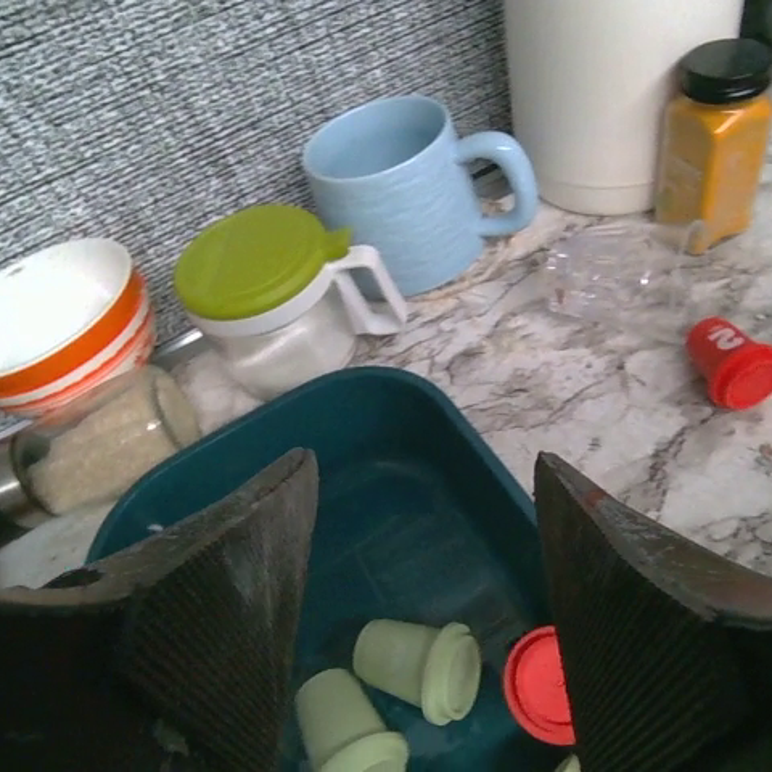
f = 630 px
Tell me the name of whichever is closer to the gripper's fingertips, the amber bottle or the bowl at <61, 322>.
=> the amber bottle
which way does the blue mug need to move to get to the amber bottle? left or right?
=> right
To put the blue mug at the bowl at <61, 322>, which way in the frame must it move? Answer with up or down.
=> down
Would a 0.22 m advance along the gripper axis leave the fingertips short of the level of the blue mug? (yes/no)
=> yes
